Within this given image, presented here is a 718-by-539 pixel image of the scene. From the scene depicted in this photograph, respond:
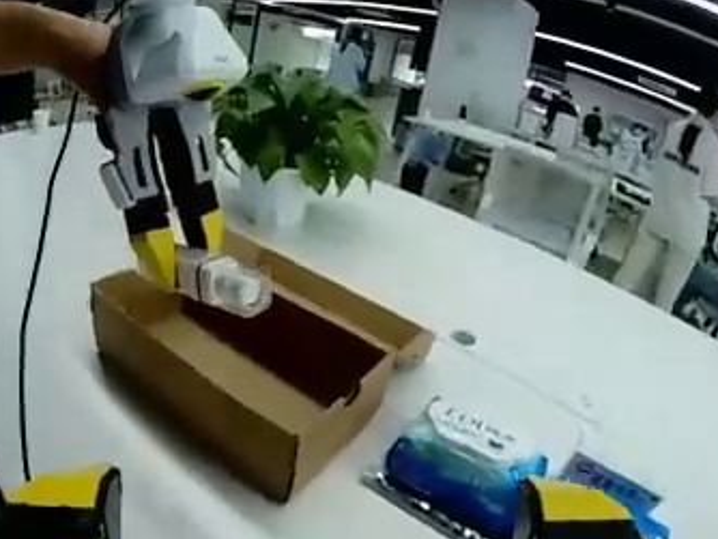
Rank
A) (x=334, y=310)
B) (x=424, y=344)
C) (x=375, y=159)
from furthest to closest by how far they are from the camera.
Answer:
(x=375, y=159) > (x=334, y=310) > (x=424, y=344)

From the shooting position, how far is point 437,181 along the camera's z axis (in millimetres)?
4502

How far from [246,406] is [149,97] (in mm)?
234

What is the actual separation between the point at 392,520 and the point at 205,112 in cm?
36.8

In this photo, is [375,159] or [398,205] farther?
[398,205]

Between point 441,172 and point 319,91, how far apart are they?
154.59 inches

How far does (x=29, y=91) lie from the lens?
205.9cm

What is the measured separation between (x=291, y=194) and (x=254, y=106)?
0.719 ft

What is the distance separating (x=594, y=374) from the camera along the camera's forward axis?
0.64 meters

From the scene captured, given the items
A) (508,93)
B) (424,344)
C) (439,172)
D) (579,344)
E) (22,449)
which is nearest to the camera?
(22,449)

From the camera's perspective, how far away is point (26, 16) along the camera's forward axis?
0.21 m

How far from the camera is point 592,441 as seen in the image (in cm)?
49.9

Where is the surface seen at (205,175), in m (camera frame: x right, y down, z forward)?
(-0.108, -0.067, 0.303)

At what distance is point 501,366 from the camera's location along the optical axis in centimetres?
61.7

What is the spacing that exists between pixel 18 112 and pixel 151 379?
2637mm

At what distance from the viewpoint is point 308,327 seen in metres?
0.48

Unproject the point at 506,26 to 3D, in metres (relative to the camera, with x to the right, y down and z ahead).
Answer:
(1.913, -3.030, 4.932)

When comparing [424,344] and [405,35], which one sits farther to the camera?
[405,35]

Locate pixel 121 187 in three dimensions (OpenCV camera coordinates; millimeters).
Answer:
(-144, -50, 247)

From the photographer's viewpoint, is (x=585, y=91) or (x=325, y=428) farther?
(x=585, y=91)

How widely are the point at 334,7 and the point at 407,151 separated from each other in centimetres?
270.3

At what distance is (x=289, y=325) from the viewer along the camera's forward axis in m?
0.49

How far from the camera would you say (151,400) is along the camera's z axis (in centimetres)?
41.5
